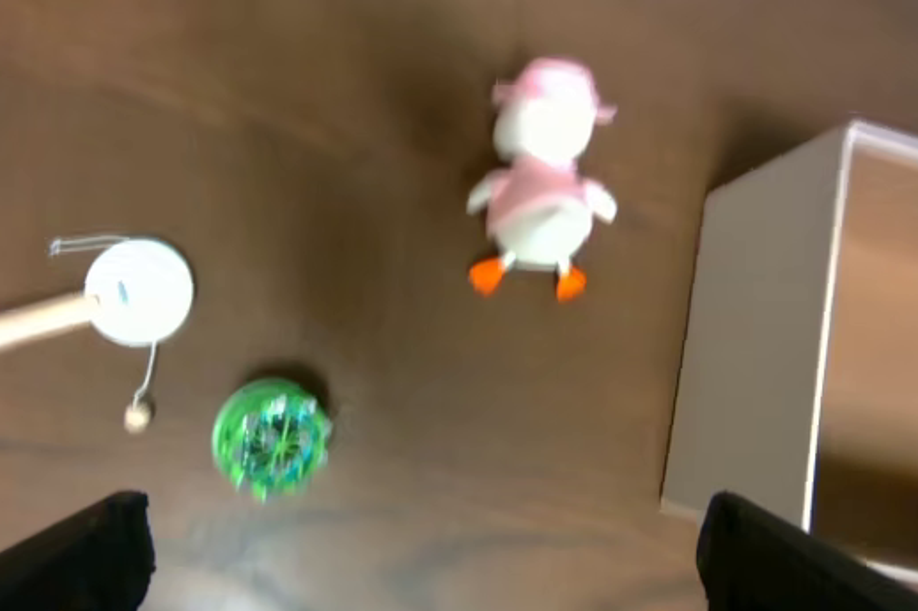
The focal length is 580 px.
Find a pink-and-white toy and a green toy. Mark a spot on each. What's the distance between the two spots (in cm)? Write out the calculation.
Pink-and-white toy: at (537, 195), depth ≈ 28.3 cm
Green toy: at (273, 424), depth ≈ 26.1 cm
Difference in the image plane ≈ 16.5 cm
Depth difference = 28.3 − 26.1 = 2.2 cm
Total distance = √(difference in the image plane² + depth difference²) = √(16.5² + 2.2²) = 16.6 cm
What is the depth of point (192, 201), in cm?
30.2
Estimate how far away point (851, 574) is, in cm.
6.7
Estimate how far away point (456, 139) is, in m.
0.329
